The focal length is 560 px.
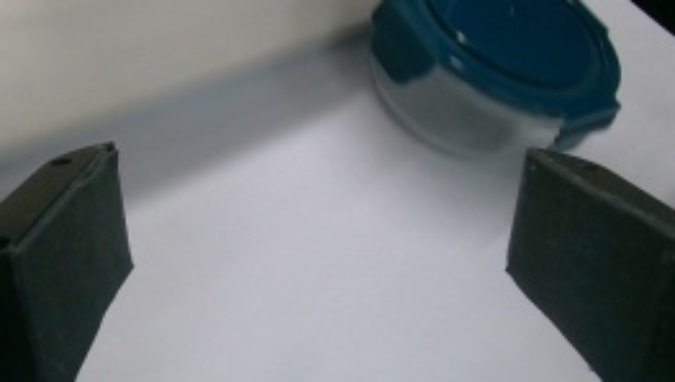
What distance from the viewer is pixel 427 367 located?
10.27 inches

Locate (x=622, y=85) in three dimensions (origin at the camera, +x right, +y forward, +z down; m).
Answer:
(0.229, 0.474, -0.085)

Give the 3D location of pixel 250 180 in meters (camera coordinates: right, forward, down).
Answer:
(-0.045, 0.280, -0.005)

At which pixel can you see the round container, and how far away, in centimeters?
(496, 37), 30.8 centimeters

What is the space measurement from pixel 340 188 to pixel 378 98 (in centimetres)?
8.1

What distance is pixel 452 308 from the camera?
0.285 meters

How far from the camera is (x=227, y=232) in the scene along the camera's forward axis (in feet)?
0.847

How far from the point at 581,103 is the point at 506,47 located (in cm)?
4.9

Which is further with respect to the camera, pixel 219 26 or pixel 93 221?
pixel 219 26

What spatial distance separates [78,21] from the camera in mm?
274

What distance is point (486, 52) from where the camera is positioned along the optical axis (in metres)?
0.296

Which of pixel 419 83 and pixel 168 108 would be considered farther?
pixel 419 83

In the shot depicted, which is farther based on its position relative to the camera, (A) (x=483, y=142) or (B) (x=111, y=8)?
(A) (x=483, y=142)

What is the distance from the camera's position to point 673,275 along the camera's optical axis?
77 millimetres

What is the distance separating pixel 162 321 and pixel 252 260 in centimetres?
5.1

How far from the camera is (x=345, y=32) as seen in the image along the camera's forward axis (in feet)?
1.175

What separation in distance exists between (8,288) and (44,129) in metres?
0.193

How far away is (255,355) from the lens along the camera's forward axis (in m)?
0.231
